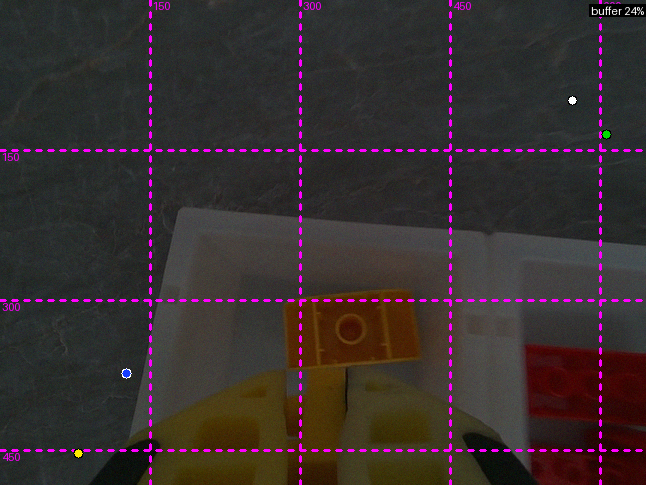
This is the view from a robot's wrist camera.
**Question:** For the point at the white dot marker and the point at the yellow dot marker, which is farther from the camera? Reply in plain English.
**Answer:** Measured from the camera, the farther of the point at the white dot marker and the point at the yellow dot marker is the point at the white dot marker.

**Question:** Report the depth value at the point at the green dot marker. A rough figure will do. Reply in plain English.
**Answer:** Measured from the camera, the point at the green dot marker is 24 centimeters away.

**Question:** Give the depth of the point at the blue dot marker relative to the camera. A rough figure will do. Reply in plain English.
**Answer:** From the lens, the point at the blue dot marker is about 22 centimeters away.

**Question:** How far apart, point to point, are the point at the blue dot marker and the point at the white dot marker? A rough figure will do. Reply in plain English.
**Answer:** The distance separating the point at the blue dot marker and the point at the white dot marker is roughly 32 centimeters.

